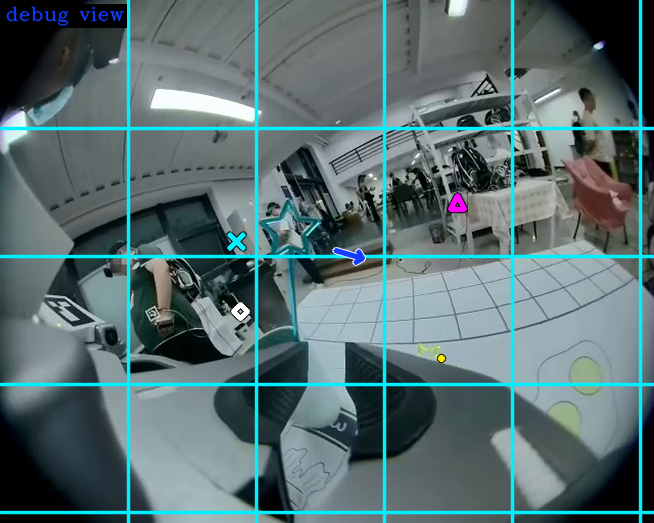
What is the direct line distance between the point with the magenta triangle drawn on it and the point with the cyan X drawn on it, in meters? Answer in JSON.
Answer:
{"estimate_m": 3.26}
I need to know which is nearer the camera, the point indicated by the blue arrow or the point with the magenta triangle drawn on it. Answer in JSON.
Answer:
{"estimate": "point with the magenta triangle drawn on it"}
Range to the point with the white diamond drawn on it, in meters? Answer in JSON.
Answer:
{"estimate_m": 2.41}
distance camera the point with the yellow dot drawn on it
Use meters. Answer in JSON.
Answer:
{"estimate_m": 0.15}
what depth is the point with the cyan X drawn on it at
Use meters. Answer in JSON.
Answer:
{"estimate_m": 2.55}
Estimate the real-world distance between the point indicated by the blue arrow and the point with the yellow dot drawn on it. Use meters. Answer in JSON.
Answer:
{"estimate_m": 2.64}
